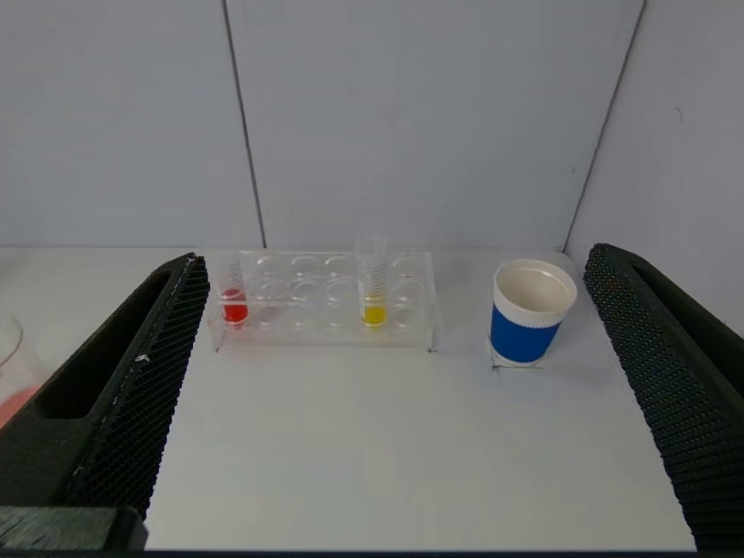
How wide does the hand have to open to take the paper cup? 6.4 cm
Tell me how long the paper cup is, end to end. 10.3 cm
